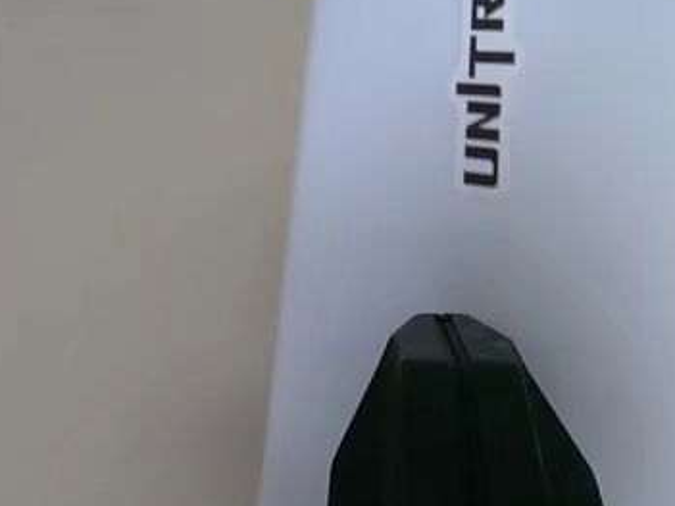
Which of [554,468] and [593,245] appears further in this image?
[593,245]

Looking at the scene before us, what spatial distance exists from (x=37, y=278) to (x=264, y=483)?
81 mm

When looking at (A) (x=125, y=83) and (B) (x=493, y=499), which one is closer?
(B) (x=493, y=499)

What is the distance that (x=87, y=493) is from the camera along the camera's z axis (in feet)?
0.569

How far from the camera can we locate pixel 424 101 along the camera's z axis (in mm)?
152

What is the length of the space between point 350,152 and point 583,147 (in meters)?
0.045

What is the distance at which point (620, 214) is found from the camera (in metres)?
0.137

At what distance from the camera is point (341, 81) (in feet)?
0.528

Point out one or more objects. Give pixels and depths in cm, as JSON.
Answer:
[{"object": "dark lettering", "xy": [485, 49], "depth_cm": 15.1}]

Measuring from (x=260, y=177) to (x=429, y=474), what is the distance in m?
0.114

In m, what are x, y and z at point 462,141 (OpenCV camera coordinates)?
(0.024, -0.021, 0.147)

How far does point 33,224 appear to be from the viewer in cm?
19.9

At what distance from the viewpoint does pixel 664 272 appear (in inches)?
5.25

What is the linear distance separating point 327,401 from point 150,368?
0.172 ft

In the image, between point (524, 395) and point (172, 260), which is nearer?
point (524, 395)

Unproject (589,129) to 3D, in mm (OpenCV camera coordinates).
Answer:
(47, -23, 143)

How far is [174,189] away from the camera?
0.622ft

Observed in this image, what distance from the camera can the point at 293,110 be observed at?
184 millimetres
